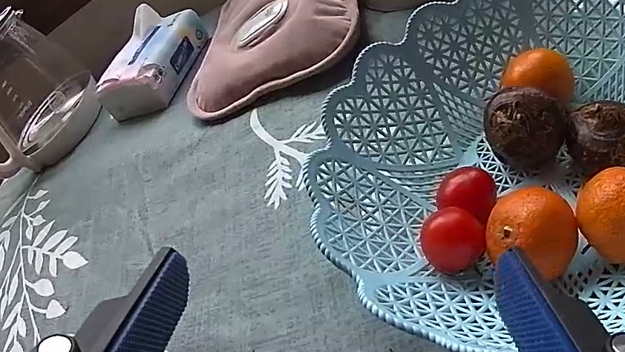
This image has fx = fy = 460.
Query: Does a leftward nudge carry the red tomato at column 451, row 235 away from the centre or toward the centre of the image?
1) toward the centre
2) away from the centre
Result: 1) toward the centre
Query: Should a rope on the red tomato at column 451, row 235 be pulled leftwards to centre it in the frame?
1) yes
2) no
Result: 1) yes
